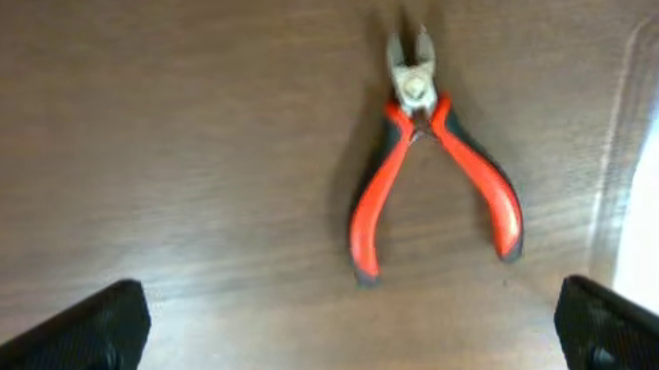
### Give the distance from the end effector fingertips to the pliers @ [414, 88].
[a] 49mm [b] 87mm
[b]

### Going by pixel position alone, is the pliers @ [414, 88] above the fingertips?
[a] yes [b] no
[a]

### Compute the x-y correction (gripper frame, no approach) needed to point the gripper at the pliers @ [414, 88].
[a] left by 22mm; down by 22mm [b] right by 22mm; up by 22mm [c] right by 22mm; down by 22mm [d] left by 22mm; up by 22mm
[b]

